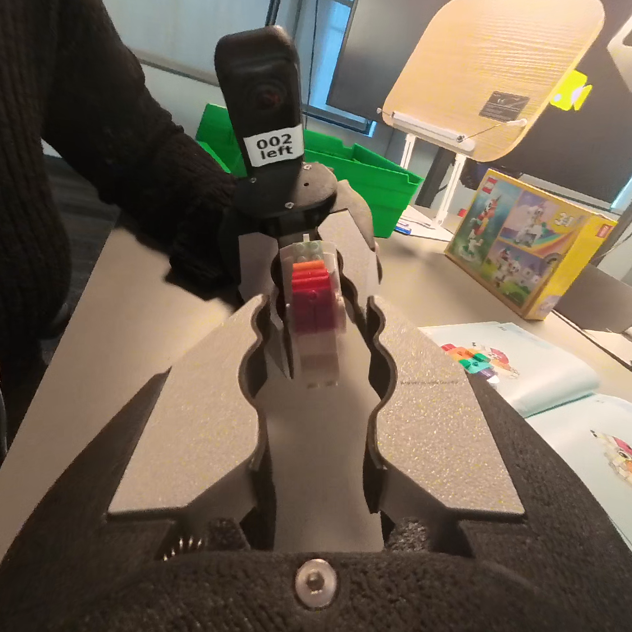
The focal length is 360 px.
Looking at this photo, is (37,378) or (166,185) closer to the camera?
(37,378)

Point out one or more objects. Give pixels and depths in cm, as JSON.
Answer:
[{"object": "wooden book stand", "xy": [491, 76], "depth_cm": 61.1}, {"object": "build", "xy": [314, 348], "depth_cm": 14.9}, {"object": "yellow lego box", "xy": [528, 245], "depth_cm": 47.8}]

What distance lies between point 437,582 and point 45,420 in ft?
0.653

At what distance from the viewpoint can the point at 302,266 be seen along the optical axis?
0.542 ft

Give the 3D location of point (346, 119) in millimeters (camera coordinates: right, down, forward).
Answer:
(242, -1530, 2899)

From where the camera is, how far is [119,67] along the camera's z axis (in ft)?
1.072

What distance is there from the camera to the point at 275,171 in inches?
10.53

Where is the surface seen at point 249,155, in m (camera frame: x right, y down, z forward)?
(-0.046, -0.110, 0.256)

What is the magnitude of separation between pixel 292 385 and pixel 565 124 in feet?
6.891

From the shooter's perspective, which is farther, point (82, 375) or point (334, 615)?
point (82, 375)

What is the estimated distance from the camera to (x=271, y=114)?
22.6 centimetres

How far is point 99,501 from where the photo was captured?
64mm

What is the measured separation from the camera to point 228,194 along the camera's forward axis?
355 millimetres

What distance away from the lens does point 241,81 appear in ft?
0.664

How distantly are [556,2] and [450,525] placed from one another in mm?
779

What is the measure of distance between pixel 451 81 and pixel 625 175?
6.174 ft

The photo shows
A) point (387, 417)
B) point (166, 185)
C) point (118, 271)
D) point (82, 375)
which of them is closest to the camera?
point (387, 417)

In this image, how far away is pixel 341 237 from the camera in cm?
22.7
